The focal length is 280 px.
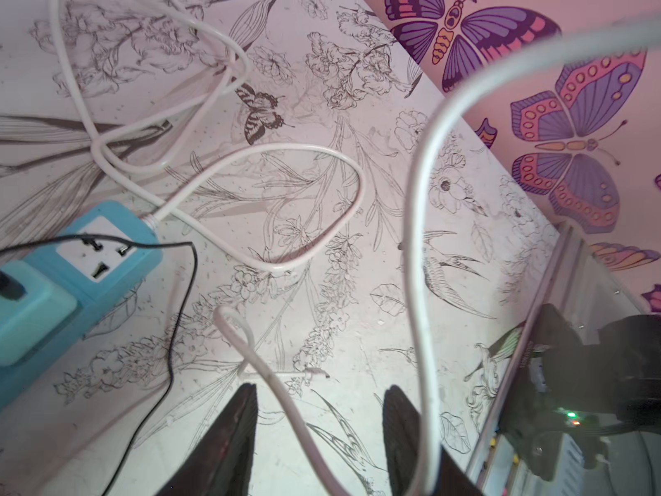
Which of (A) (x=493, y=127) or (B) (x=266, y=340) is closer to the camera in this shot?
(B) (x=266, y=340)

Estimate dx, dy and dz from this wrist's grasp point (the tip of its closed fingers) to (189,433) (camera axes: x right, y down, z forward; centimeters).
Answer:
(-9.6, 7.3, 9.8)

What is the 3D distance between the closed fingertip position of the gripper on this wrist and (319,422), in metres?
0.16

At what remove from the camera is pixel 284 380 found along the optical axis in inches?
9.16

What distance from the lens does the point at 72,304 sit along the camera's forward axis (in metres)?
0.15

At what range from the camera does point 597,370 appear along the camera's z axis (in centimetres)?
28.6

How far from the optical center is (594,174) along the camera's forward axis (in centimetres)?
46.1

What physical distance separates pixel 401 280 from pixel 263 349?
0.557 ft

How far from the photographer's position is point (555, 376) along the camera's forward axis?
12.65 inches

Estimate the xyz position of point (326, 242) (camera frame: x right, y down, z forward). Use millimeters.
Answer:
(-5, -5, 288)

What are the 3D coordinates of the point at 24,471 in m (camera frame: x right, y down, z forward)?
(-0.177, 0.121, 0.156)

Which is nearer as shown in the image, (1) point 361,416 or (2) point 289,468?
(2) point 289,468

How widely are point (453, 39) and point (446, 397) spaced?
1.767 ft

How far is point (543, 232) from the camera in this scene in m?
0.49

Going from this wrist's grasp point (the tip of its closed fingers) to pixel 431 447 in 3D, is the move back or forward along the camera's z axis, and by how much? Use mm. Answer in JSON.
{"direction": "back", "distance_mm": 29}

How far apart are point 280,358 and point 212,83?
290mm

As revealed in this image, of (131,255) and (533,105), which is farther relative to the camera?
(533,105)

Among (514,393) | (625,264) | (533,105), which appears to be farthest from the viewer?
(625,264)

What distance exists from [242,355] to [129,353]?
0.256 feet

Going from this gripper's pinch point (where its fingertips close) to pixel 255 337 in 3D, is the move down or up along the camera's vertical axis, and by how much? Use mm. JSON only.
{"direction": "down", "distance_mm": 22}

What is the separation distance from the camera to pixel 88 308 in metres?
0.17

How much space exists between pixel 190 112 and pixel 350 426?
32.5 cm

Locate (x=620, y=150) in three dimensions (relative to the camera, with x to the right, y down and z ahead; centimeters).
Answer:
(43.3, -13.6, 42.8)

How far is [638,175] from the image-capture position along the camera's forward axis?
1.409 feet

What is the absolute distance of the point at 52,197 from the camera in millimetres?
208

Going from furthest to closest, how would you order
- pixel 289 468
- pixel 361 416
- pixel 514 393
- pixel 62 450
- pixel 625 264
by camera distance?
pixel 625 264 > pixel 514 393 > pixel 361 416 > pixel 289 468 > pixel 62 450

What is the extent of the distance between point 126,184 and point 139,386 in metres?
0.15
